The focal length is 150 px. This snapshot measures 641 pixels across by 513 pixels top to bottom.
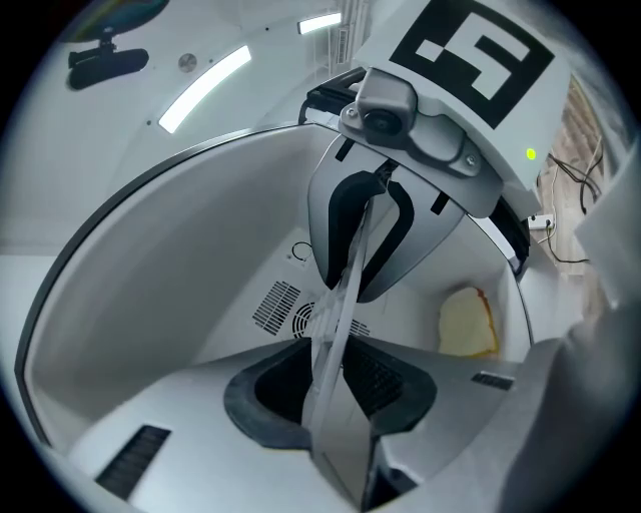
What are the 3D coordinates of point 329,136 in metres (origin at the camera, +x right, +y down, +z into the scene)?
(0.009, -0.173, 0.181)

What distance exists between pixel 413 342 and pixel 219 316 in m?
0.37

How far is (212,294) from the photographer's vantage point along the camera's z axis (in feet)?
0.52

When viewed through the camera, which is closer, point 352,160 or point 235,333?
point 352,160

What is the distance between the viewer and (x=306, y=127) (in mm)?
165

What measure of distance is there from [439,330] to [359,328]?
17.7 cm

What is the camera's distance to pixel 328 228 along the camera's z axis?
0.12 meters

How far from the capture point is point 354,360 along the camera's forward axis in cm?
7.2

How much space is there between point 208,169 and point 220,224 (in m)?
0.05

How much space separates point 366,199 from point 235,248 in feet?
0.50

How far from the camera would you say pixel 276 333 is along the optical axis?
219 millimetres

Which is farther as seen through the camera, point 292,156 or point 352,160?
point 292,156

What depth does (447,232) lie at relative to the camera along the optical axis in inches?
3.59

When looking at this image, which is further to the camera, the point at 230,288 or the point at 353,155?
the point at 230,288

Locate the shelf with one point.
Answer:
(336, 330)

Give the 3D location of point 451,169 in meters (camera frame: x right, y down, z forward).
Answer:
(0.083, -0.057, 0.072)

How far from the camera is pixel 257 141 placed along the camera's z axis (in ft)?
0.36

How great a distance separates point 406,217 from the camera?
0.335ft
